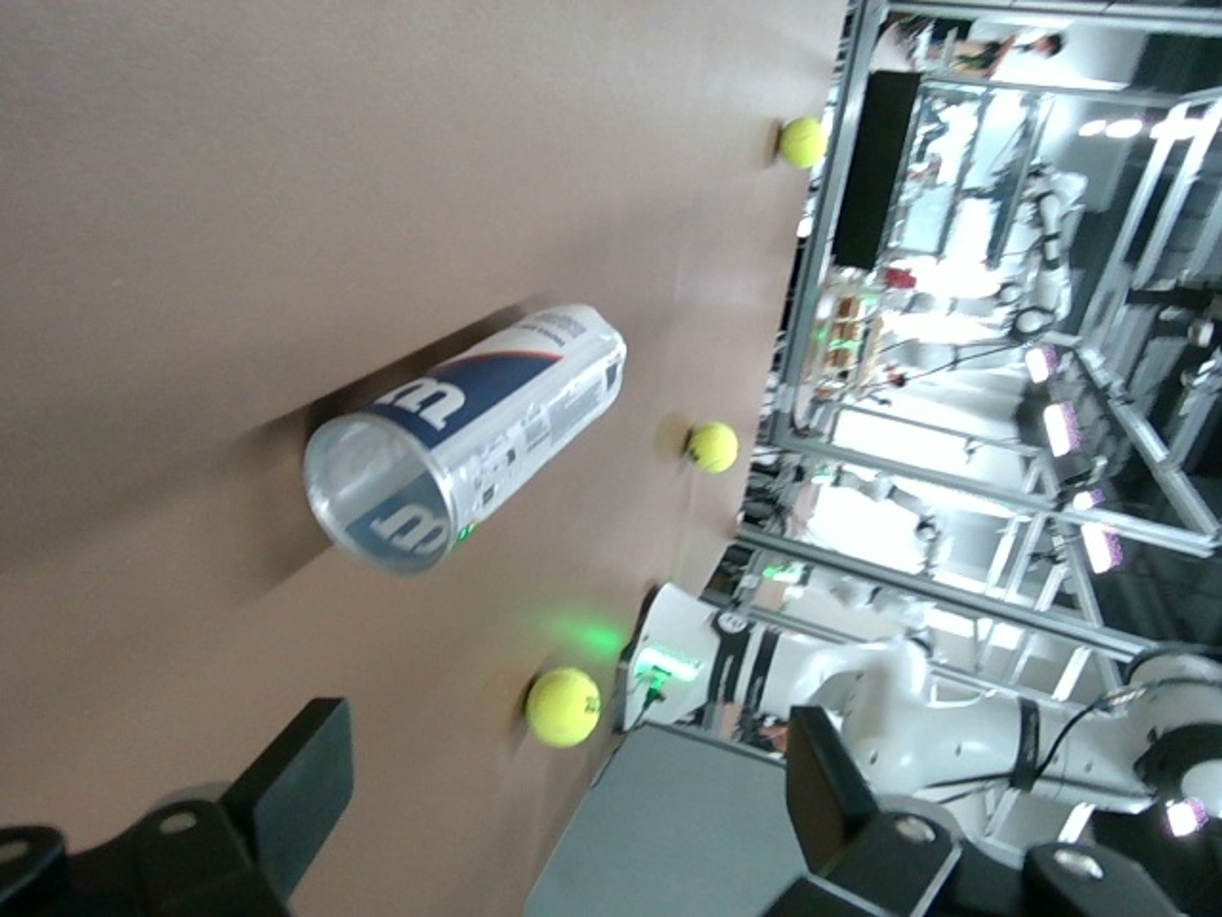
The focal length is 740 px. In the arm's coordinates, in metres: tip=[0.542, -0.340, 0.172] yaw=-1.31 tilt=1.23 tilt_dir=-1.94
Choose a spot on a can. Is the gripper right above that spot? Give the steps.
Can: at (405, 472)
Spot straight below the gripper: (39, 533)
Offset right in the image ≈ 0.109 m
Offset up in the image ≈ -0.046 m, after correcting for the viewing angle (in raw pixels, the point is above the landing spot)
Image right, in the arm's axes = (cos(yaw), sin(yaw)) = (cos(-1.31), sin(-1.31)) = (0.258, -0.966)
Image up, in the arm's axes = (-sin(yaw), cos(yaw)) = (0.966, 0.258)
Move = offset right * image right + offset up * image up = 0.109 * (0.258, -0.966) + (-0.046) * (0.966, 0.258) = (-0.016, -0.117) m
Target = tip + move = (0.542, -0.340) + (-0.016, -0.117) = (0.526, -0.457) m
Length of the move = sqrt((-0.016)^2 + (-0.117)^2) = 0.118 m
Lined up (within 0.02 m)? 0.118 >= 0.02, so no
